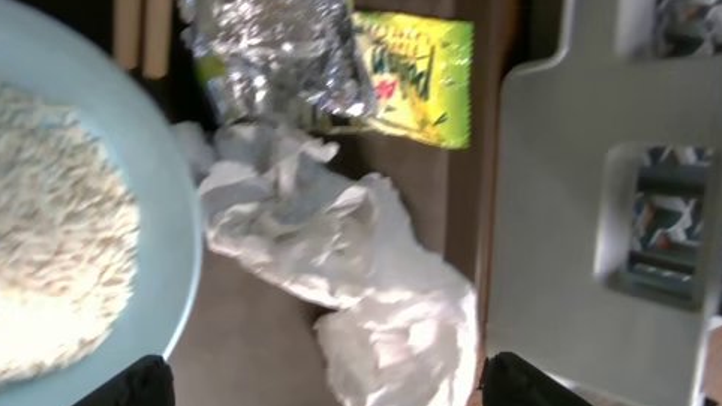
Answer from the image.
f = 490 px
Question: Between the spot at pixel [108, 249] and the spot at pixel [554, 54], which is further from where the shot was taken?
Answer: spot at pixel [554, 54]

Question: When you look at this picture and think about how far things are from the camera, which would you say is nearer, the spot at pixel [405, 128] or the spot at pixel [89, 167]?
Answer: spot at pixel [89, 167]

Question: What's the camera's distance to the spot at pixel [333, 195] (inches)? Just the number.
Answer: 5.9

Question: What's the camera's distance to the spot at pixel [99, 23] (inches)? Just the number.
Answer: 5.9

